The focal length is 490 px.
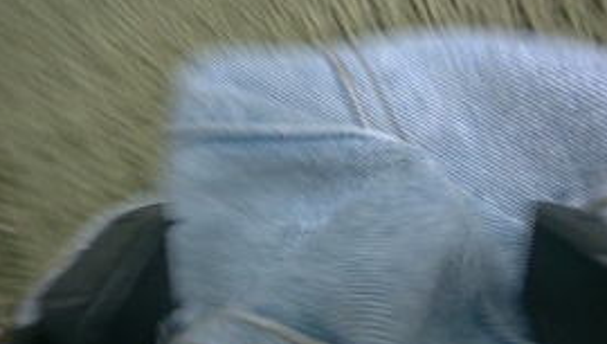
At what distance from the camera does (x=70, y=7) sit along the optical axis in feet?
0.560

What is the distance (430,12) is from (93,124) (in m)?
0.122

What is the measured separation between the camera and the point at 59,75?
0.549 ft

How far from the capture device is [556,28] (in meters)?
0.171

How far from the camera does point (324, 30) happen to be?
0.170 m

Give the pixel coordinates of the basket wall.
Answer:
(3, 64)

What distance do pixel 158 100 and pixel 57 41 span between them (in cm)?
4.0

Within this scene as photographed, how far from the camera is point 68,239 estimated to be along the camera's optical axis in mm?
160

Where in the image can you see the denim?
(340,207)

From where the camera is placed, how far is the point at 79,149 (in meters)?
0.164

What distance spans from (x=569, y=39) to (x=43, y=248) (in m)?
0.192

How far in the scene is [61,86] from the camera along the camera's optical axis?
16.7cm

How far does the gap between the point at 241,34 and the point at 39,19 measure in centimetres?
7.0

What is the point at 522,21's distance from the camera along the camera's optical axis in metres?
0.171

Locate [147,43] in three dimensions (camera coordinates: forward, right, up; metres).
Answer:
(0.170, -0.054, 0.044)

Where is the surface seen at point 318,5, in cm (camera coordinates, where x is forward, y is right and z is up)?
(17.1, 0.5, 5.7)
